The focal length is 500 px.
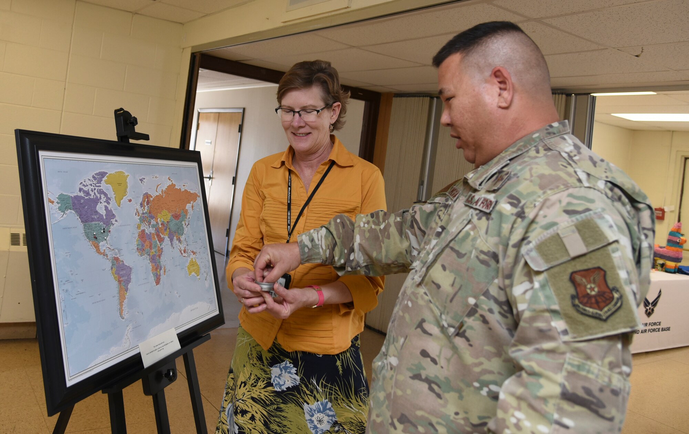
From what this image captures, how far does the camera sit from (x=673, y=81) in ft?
9.86

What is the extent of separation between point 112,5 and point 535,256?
4095 millimetres

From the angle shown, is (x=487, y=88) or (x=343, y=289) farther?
(x=343, y=289)

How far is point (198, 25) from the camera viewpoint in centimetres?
403

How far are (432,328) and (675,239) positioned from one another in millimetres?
6060

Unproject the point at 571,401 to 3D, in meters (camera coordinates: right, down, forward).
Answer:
(0.30, 0.25, 0.66)

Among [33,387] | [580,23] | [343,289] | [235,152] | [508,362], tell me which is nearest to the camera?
[508,362]

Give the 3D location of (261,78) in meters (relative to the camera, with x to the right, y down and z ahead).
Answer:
(-0.74, -1.24, 4.42)

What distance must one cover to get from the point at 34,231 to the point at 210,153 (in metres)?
7.36

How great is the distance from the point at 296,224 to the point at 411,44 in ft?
5.91

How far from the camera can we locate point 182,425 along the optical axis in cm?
277

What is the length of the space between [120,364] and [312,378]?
0.56m

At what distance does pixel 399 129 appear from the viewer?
4805 millimetres

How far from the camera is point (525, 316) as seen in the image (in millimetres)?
716

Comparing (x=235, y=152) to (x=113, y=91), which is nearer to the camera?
(x=113, y=91)

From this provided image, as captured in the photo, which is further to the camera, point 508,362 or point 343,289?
point 343,289

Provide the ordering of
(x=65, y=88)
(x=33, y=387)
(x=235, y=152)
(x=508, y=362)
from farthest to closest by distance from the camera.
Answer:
(x=235, y=152) → (x=65, y=88) → (x=33, y=387) → (x=508, y=362)

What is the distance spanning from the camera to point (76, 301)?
1232mm

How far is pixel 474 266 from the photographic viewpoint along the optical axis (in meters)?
0.83

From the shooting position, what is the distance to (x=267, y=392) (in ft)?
5.23

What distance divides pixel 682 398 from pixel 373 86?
147 inches

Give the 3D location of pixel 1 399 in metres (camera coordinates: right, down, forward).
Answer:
(-1.97, 1.05, 2.84)

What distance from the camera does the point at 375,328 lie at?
4.95 metres
